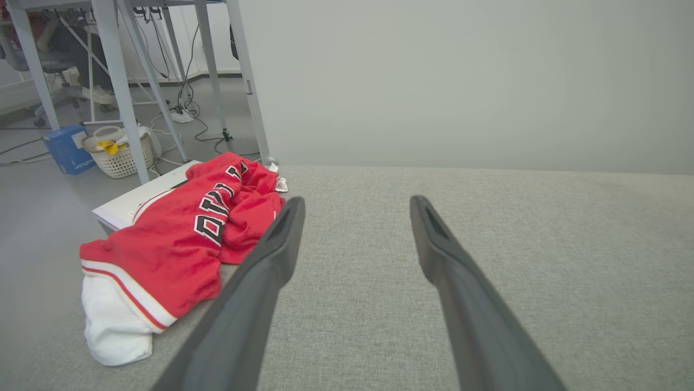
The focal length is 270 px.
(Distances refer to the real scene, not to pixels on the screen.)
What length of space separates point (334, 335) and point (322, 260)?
77 millimetres

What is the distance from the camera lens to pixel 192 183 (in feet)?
0.980

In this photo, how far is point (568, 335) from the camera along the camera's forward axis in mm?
201

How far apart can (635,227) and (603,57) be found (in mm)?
369

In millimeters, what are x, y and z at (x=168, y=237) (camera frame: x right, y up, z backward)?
(-166, -48, -246)

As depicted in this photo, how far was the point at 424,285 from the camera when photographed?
0.244m

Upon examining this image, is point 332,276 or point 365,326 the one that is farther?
point 332,276

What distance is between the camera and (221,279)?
0.258 metres

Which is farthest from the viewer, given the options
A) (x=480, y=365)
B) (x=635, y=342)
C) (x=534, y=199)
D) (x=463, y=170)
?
(x=463, y=170)

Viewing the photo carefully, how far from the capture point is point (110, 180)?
108.3 centimetres

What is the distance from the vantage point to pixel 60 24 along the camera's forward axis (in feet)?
4.754

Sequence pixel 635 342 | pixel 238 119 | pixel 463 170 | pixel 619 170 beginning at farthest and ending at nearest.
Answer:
pixel 238 119
pixel 619 170
pixel 463 170
pixel 635 342

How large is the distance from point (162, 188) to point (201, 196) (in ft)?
1.815

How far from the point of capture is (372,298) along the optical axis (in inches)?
9.31

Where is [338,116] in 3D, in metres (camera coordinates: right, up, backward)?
(-0.019, 0.165, -0.628)

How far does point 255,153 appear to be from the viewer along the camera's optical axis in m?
1.237

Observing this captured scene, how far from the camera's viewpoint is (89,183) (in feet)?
3.500

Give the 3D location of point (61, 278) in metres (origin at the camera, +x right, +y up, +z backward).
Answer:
(-0.774, -0.251, -0.679)

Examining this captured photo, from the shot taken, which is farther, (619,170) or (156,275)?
(619,170)

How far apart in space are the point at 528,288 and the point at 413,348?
0.406 ft

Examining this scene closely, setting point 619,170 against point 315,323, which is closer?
point 315,323

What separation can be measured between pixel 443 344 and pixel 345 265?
0.355 feet

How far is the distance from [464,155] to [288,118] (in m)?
0.434
